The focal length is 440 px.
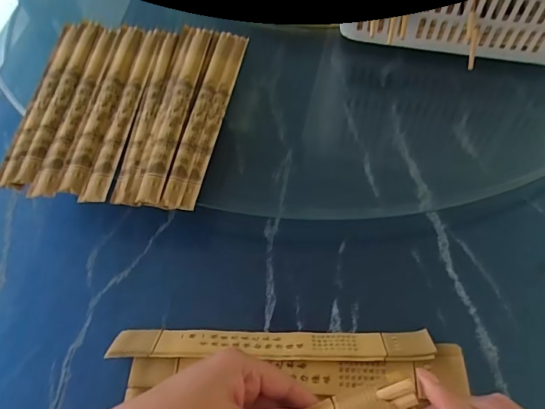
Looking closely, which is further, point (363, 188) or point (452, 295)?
point (363, 188)

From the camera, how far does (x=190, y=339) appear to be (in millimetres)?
376

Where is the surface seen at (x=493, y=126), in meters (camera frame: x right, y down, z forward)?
(0.290, -0.102, 0.578)

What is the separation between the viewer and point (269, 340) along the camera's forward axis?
0.375 metres

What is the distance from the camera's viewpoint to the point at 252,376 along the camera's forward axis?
0.899 ft

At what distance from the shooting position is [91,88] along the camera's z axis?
1.683 feet

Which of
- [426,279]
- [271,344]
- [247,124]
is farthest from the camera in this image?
[247,124]

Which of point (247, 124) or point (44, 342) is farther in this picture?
point (247, 124)

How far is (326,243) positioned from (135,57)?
1.064ft

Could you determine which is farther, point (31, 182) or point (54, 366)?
point (31, 182)

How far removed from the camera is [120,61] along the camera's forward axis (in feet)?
1.767

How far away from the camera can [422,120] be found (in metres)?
0.612

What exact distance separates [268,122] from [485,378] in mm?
346

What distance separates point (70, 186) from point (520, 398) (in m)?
0.438

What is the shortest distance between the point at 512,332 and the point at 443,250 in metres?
0.092

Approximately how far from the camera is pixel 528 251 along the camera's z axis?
1.393 ft

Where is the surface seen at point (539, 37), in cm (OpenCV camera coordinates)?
(29.7, -18.6, 49.0)

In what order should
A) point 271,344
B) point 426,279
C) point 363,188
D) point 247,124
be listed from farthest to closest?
point 247,124 > point 363,188 > point 426,279 > point 271,344

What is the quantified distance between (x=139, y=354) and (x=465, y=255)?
0.309 meters

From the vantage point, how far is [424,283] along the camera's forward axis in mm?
411

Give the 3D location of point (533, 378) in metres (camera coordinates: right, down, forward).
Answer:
(0.214, 0.143, 0.361)

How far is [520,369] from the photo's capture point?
1.197ft

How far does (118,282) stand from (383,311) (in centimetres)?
24.8
